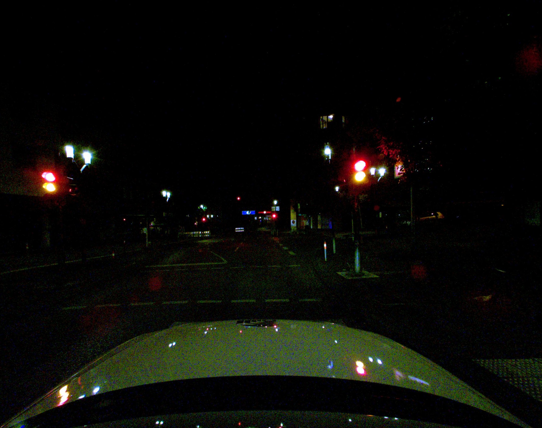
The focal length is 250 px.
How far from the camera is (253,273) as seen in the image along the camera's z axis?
778 centimetres

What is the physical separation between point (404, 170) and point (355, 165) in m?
1.92

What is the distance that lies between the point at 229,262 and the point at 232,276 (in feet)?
9.71

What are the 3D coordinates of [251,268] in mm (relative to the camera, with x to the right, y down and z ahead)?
(-703, 1923, 8616)

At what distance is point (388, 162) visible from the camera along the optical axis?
20.1 ft

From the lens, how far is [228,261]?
34.6 ft

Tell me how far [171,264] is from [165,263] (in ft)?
1.81

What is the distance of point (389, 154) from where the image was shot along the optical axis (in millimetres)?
5258

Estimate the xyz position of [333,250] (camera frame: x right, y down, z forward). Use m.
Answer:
(2.95, 1.76, 12.02)

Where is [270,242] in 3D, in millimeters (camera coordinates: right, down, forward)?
(-85, 2471, 21109)

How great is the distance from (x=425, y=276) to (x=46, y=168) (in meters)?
20.9

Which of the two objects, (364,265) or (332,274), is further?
(364,265)

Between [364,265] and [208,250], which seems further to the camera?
[208,250]

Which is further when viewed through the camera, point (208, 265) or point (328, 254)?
point (328, 254)

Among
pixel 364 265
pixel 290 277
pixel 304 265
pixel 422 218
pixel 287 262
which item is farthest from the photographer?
pixel 422 218

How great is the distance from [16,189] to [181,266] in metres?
12.2

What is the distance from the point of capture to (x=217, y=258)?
39.2 feet

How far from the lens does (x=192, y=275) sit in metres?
7.62

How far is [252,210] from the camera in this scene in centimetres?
6250

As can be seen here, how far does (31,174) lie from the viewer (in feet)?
46.5

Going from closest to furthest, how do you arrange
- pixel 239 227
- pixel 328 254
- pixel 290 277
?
1. pixel 290 277
2. pixel 328 254
3. pixel 239 227

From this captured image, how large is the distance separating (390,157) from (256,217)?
2239 inches

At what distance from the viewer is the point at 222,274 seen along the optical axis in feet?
25.3
